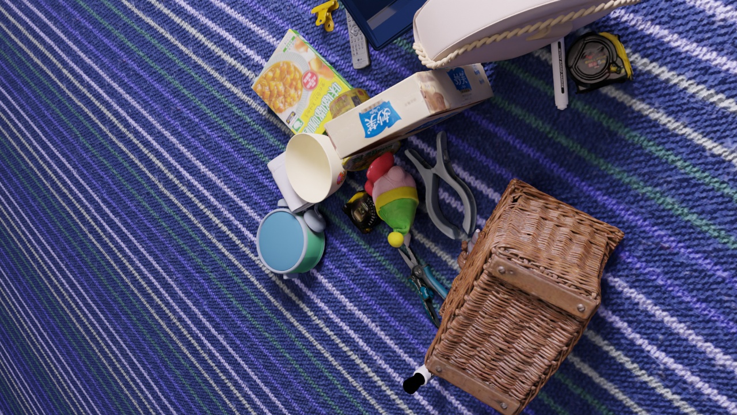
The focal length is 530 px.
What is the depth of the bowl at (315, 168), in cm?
89.9
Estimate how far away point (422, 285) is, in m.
0.86
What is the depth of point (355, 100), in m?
0.80
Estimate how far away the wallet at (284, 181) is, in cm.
96.4
